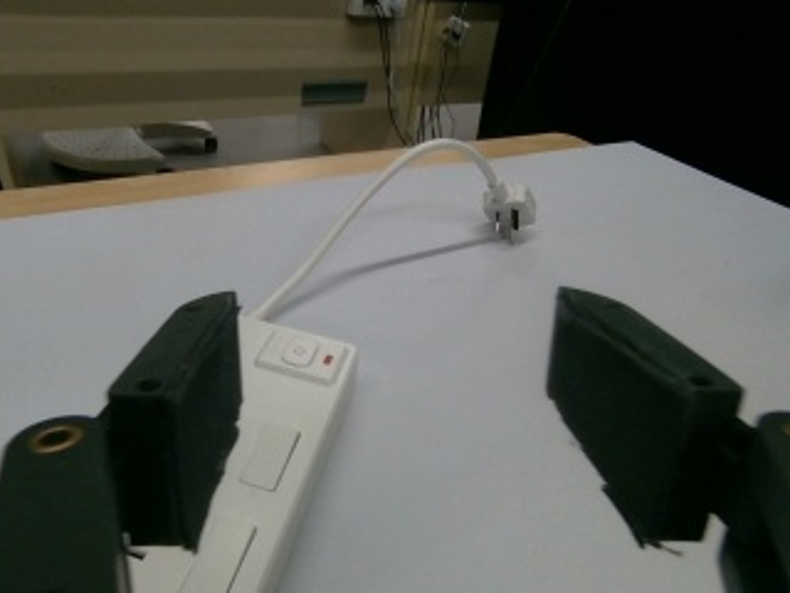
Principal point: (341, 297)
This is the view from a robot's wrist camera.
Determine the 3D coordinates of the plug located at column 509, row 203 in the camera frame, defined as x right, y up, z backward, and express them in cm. (12.6, 7.0, -40.0)
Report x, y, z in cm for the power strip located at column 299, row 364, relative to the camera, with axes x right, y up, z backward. (-1.9, -3.1, -24.6)
